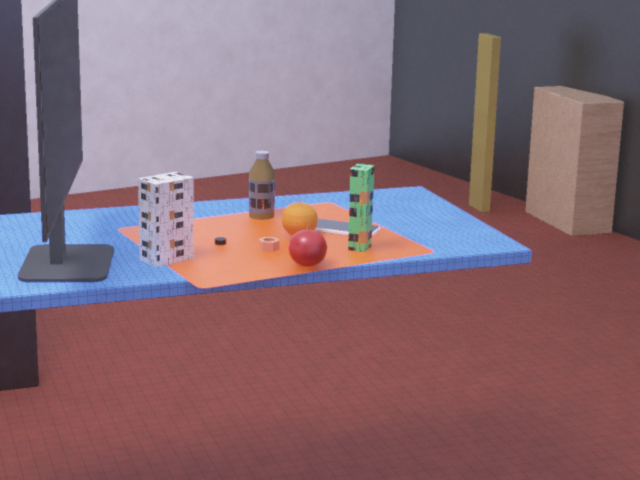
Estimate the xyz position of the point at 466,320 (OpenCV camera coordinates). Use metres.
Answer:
(0.521, 0.286, 4.415)

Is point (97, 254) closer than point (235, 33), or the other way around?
point (97, 254)

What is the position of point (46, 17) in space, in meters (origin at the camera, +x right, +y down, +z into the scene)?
(-0.466, -0.379, 2.116)

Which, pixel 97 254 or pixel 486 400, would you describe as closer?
pixel 97 254

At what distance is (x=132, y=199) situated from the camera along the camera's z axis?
5897 millimetres

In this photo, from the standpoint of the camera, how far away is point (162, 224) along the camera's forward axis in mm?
2435

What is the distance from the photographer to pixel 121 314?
4392mm

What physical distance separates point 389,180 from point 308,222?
3.761 m

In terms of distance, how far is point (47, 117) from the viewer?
212.7cm

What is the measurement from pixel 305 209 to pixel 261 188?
0.173 meters

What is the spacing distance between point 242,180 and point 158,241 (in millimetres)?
3877

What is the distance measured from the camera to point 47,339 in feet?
13.605

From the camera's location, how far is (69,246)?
253.8cm

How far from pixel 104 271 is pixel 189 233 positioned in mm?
197

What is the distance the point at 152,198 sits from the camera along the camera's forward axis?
7.930 feet

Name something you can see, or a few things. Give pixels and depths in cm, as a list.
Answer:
- monitor (59, 150): 229.1 cm
- box (166, 219): 243.9 cm

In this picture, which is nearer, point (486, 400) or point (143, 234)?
point (143, 234)

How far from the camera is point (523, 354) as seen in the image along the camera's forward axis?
4.116 meters
